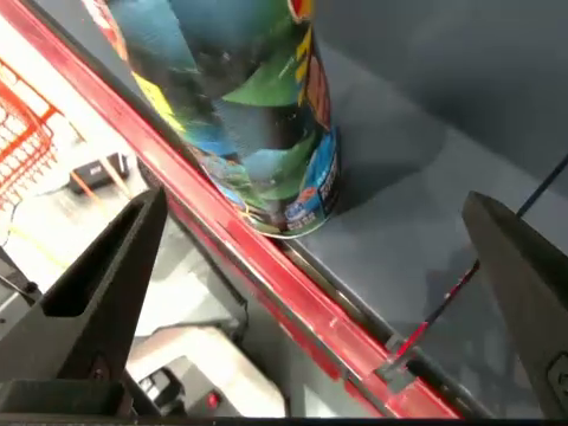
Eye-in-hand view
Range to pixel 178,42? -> 9.8 cm
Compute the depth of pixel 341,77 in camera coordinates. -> 27.5 cm
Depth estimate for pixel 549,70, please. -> 24.5 cm
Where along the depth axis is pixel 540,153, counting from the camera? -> 22.8 cm
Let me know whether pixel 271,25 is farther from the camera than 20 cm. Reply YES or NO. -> NO
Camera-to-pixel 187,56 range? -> 10.2 cm
